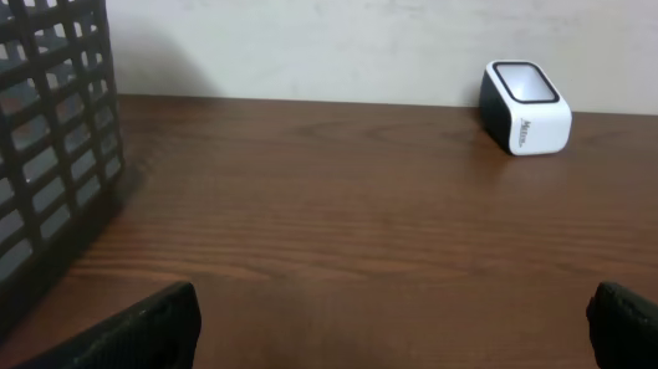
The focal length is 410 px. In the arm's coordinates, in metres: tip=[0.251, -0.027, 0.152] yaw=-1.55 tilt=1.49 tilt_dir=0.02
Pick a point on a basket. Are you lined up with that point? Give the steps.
Basket: pixel (55, 126)
Spot straight below the gripper: below the image
Offset right in the image ≈ -0.209 m
Offset up in the image ≈ 0.162 m
Image right, in the arm's axes = (cos(yaw), sin(yaw)) = (cos(-1.55), sin(-1.55)) = (0.021, -1.000)
Image up, in the arm's axes = (-sin(yaw), cos(yaw)) = (1.000, 0.021)
Move = offset right × image right + offset up × image up = -0.209 × (0.021, -1.000) + 0.162 × (1.000, 0.021) = (0.158, 0.212) m
Goal = tip + move = (0.251, -0.027) + (0.158, 0.212) = (0.409, 0.185) m
Distance to move = √(0.158² + 0.212²) = 0.264 m
Lined up (within 0.02 m)? 0.264 ≥ 0.02, so no
